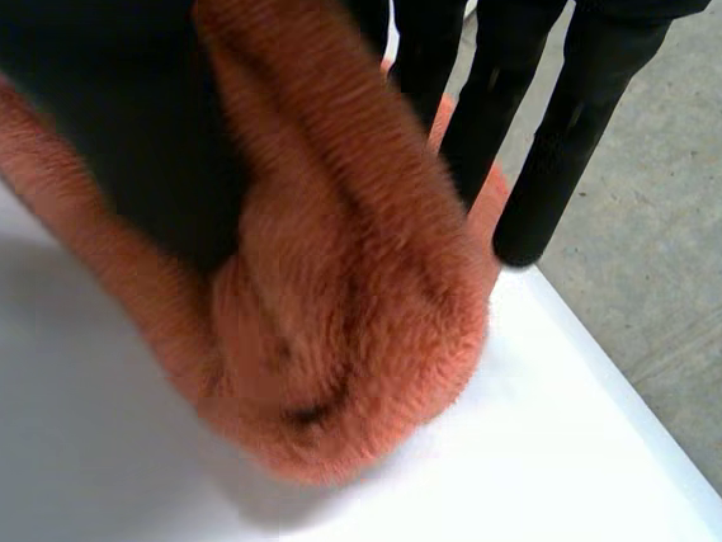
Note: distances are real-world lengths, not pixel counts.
The distance from the point at (643, 381) to the point at (605, 406) is 20.7 cm.
In this image, the depth of the point at (604, 476) is roughly 25.9 cm.
The point at (643, 381) has a depth from the camera of 54.1 cm.
Taking depth into account, the point at (604, 476) and the point at (626, 269) are 38.1 cm apart.
The depth of the point at (603, 222) is 60.3 cm.
The distance between the lens and the point at (626, 269) is 57.7 cm.
